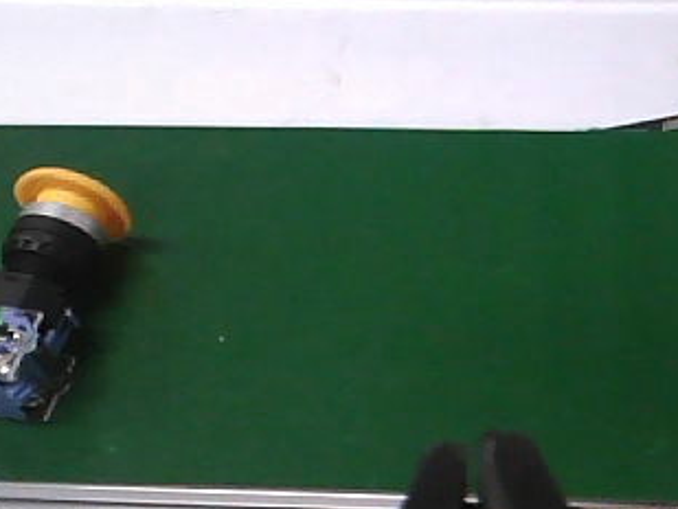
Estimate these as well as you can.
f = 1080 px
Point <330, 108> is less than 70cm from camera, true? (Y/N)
Y
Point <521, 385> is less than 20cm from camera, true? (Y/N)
N
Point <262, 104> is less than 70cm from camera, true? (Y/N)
Y
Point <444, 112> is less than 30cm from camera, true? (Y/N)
N
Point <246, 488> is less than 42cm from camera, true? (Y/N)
Y
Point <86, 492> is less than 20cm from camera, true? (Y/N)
N
